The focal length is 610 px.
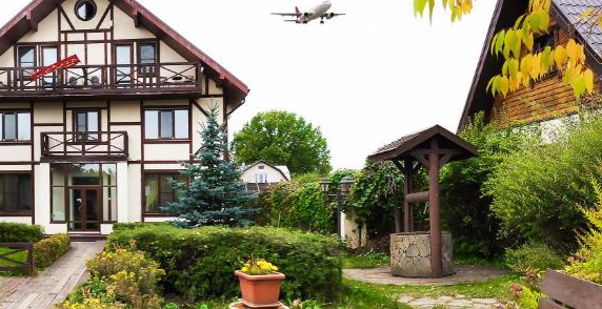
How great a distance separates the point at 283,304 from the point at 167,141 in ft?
46.1

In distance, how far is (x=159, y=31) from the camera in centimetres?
2178

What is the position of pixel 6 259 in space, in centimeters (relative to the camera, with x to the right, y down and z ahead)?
(-650, 231, 1286)

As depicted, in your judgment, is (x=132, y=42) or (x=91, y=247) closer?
(x=91, y=247)

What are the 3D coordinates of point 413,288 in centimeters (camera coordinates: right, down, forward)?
(214, 259, 1197)

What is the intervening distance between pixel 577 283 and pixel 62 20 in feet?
69.7

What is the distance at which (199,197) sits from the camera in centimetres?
1832

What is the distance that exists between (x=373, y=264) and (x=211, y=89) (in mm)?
9520

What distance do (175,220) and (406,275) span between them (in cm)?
769

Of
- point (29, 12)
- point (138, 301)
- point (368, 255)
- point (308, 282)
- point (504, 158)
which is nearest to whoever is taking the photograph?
point (138, 301)

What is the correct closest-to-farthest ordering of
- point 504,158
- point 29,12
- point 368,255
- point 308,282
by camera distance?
point 308,282 → point 504,158 → point 368,255 → point 29,12

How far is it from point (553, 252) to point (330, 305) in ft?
11.6

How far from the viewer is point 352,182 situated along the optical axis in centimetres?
1880

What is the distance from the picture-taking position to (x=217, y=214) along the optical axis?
18.0 m

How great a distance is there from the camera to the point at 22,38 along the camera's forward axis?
21.8 meters

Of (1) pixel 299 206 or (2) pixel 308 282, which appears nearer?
(2) pixel 308 282

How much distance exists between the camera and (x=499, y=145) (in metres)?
15.2

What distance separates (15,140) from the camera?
2196 cm

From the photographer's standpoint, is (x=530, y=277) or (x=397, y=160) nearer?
(x=530, y=277)

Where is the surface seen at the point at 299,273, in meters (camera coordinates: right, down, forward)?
(-0.05, 2.09, 10.66)

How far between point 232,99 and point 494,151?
10906mm

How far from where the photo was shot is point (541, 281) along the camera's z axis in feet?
18.7

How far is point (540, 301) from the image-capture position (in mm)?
5325
